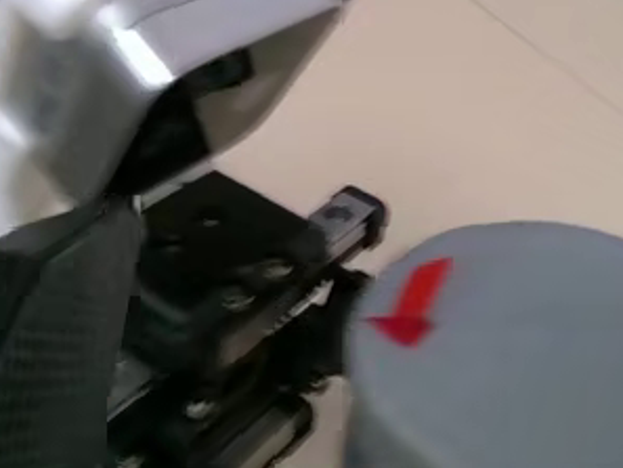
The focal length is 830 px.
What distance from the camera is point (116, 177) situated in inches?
4.86

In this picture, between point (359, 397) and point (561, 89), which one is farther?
point (561, 89)

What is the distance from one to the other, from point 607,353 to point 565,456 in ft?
0.050

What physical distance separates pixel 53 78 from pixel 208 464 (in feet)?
0.232

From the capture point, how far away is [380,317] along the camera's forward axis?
0.105m

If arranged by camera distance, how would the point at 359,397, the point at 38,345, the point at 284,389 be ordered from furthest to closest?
the point at 284,389, the point at 359,397, the point at 38,345

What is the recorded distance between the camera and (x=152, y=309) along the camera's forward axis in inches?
5.53

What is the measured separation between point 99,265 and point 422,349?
0.040m

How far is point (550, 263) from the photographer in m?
0.109

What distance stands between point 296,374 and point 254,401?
0.038 ft

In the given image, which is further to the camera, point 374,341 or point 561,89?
point 561,89

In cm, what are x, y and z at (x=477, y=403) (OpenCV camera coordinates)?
(1.9, 1.9, 9.5)

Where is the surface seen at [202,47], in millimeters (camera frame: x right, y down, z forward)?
(-14, -24, 102)

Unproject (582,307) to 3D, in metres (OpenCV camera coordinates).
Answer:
(0.035, 0.009, 0.104)

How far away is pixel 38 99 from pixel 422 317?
60 millimetres

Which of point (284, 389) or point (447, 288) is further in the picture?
point (284, 389)

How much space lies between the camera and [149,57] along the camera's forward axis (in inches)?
3.86

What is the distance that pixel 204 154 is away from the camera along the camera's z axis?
5.66 inches

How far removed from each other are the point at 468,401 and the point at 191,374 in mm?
60

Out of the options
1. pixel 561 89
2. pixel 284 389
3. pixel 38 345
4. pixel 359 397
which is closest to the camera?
pixel 38 345

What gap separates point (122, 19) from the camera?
9.8 centimetres

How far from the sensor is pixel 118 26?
0.098 meters

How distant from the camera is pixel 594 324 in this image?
10.2cm
